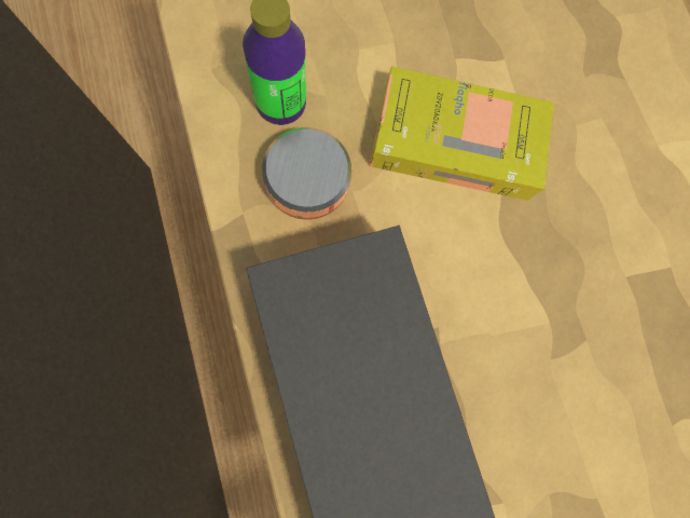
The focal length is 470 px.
Prompt: What's the distance to the box at column 463, row 134 from the camera position?
(A) 0.27 metres (B) 0.46 metres
Response: (B) 0.46 metres

Prompt: Looking at this photo, what's the depth of the bottle at column 276, row 62?
(A) 0.18 metres (B) 0.39 metres (C) 0.08 metres (D) 0.04 metres
Response: (B) 0.39 metres

Prompt: Looking at this photo, would you say the can at column 306, row 173 is nearer to the camera than point column 306, row 378?
(A) No (B) Yes
Response: (A) No

Prompt: Range to point column 428, row 133?
(A) 1.09 metres (B) 0.71 metres (C) 0.46 metres
Response: (C) 0.46 metres

Prompt: Can you tell how far point column 289, row 448 is from the camera?
(A) 0.61 metres (B) 0.43 metres (C) 0.31 metres (D) 0.87 metres
Response: (B) 0.43 metres

Prompt: nearer the camera? point column 199, row 350 or point column 367, row 264
(A) point column 199, row 350 (B) point column 367, row 264
Response: (B) point column 367, row 264

